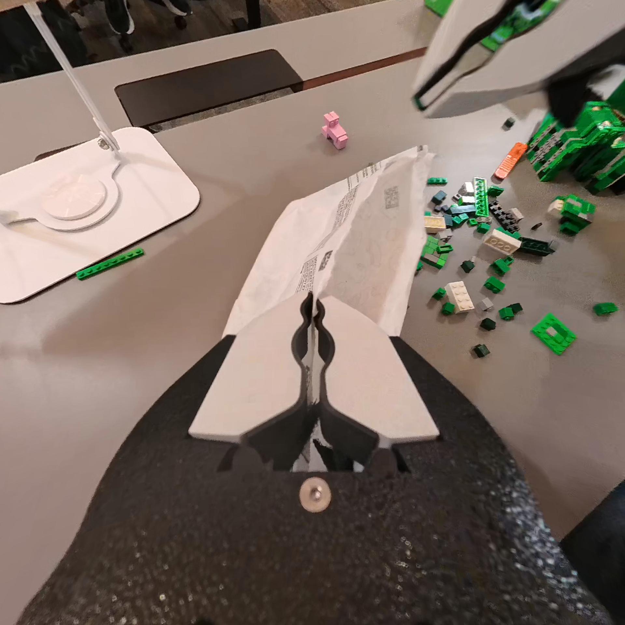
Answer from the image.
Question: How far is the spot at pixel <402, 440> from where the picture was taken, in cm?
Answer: about 6cm

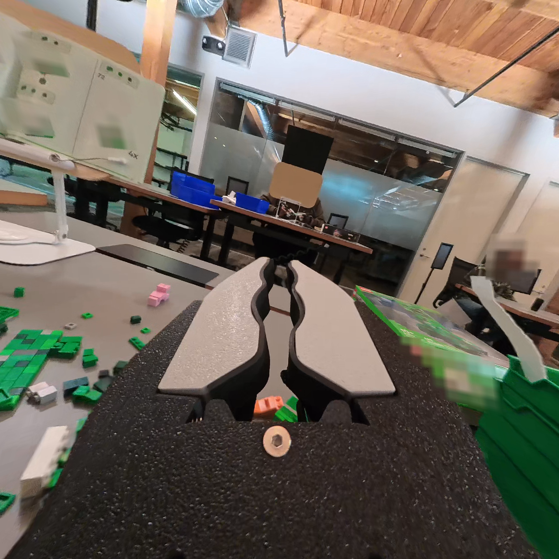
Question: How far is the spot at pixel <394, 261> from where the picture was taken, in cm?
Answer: about 389cm

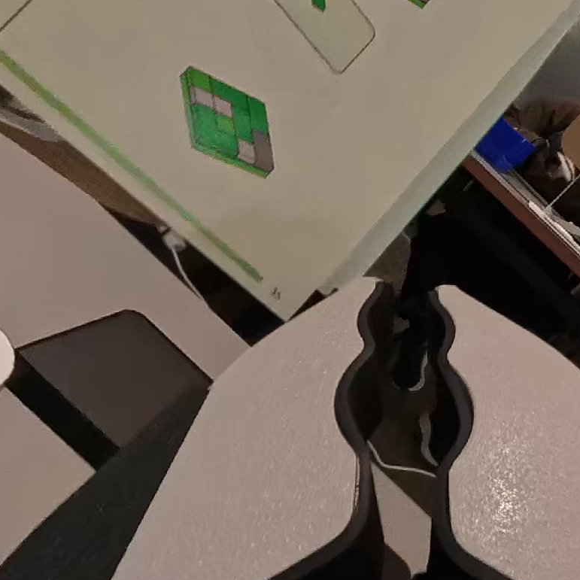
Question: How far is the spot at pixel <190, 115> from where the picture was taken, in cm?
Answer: about 17cm

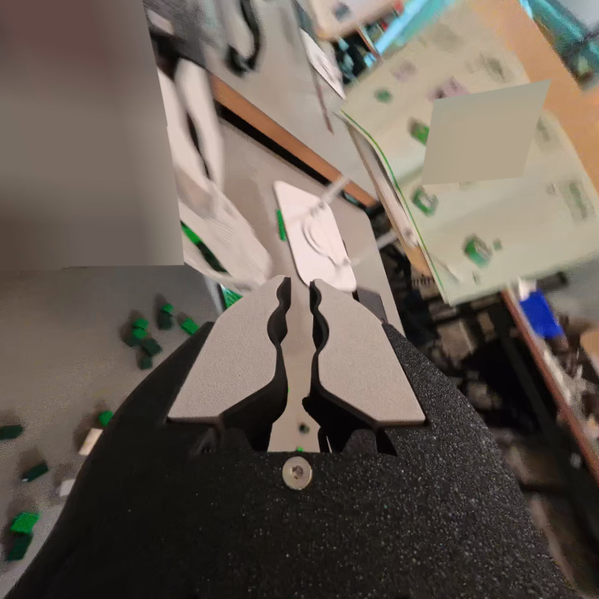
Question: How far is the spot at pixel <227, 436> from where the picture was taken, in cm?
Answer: about 6cm

